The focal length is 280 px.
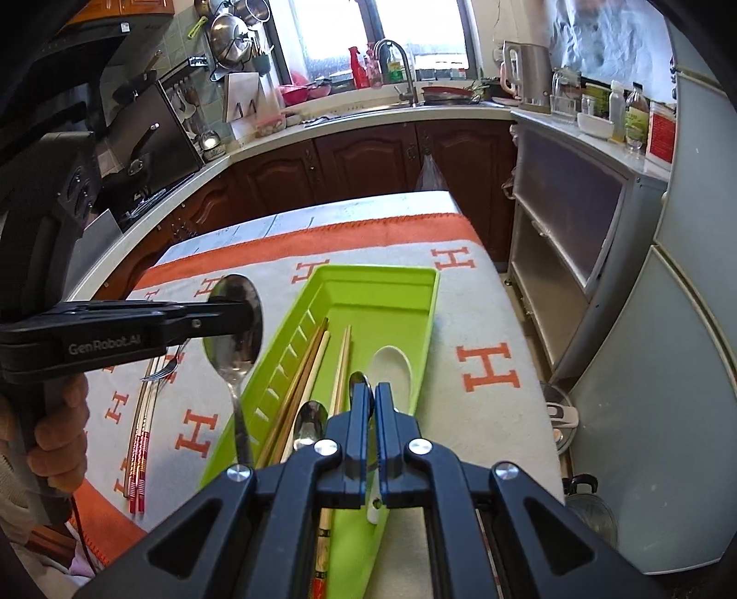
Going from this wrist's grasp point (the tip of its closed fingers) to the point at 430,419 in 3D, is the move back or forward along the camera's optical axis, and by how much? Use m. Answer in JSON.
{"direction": "forward", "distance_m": 0.062}

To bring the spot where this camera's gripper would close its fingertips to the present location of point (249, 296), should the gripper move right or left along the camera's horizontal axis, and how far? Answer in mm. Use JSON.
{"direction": "left", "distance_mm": 78}

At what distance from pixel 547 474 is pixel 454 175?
1062 millimetres

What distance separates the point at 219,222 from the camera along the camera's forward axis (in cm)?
86.9

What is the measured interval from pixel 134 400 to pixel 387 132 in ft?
3.370

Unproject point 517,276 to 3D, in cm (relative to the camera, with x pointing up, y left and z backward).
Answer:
(16.6, -60.4, -103.1)

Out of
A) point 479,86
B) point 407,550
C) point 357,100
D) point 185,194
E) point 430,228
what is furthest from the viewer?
point 357,100

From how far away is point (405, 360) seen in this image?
191mm

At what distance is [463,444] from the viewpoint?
174mm

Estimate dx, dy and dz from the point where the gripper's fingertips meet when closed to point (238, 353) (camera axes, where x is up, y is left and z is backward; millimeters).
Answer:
(13, 86, -40)

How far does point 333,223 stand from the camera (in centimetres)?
42.6

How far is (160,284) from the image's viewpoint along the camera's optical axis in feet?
1.420

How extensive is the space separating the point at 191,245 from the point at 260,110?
39.53 inches

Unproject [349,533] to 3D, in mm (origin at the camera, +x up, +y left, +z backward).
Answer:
(-138, 12, -141)

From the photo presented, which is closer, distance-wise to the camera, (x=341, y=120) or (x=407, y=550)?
(x=407, y=550)

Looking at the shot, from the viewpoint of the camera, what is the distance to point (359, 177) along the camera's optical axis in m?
0.966

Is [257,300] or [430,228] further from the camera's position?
[430,228]

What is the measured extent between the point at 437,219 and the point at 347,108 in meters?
1.219

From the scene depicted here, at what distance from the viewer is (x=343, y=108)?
1.153 m

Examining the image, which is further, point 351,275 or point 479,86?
point 479,86

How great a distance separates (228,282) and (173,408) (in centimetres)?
17.5

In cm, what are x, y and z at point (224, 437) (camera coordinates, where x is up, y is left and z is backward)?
(-8.0, 9.6, -15.7)

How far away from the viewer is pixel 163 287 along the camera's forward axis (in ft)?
1.386

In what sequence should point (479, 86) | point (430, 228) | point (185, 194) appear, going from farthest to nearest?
point (479, 86) > point (185, 194) > point (430, 228)

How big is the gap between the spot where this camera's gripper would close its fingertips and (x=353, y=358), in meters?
0.113

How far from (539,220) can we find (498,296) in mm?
682

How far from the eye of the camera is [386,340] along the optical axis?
9.82 inches
